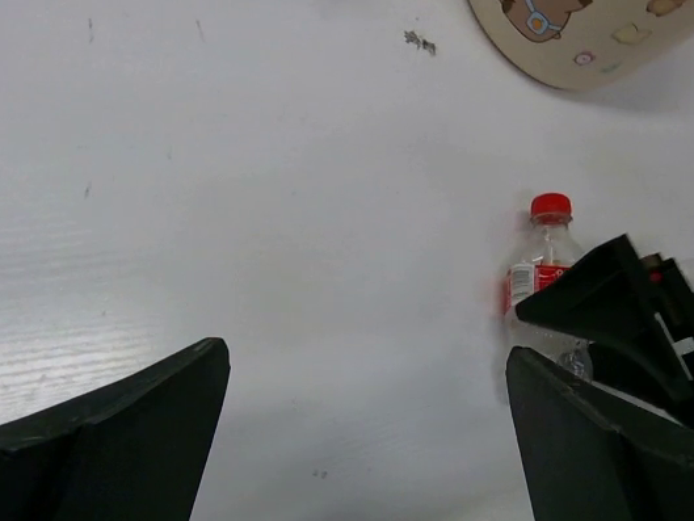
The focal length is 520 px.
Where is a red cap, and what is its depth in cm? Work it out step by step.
Position in the image: (550, 202)
Edge pixels: (531, 204), (571, 204)
Size in pixels = 571 - 531 = 40 px
True size ≈ 2.9 cm
Depth = focal length * true size / size in pixels = 520 * 2.9 / 40 = 37.7 cm
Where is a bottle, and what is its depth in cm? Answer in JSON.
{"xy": [550, 251], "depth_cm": 37.0}
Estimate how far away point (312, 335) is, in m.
0.327
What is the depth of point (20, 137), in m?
0.277
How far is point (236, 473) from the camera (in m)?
0.291
